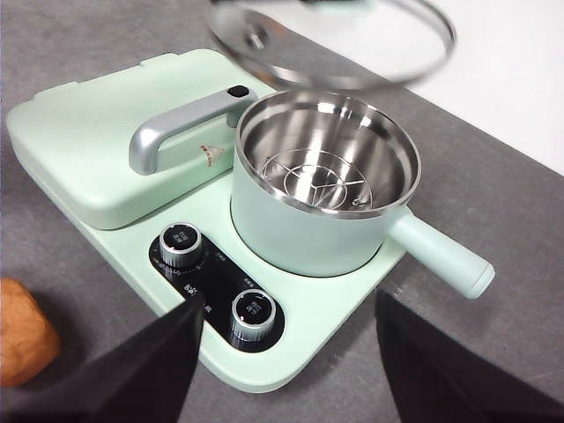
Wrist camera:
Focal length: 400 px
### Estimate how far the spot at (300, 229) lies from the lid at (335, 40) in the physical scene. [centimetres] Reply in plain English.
roughly 56.6 cm

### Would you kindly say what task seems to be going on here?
Moving a glass lid above the pot

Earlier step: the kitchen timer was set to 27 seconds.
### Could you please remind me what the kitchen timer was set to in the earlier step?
27 seconds

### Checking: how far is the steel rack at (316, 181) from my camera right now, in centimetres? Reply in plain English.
Close to 38.7 cm.

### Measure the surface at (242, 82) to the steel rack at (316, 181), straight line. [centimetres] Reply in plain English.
About 16.6 cm apart.

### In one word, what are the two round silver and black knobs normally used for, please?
Adjusting

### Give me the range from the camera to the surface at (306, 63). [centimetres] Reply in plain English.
That's 70.5 cm.

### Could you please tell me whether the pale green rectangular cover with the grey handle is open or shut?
The pale green rectangular cover is shut.

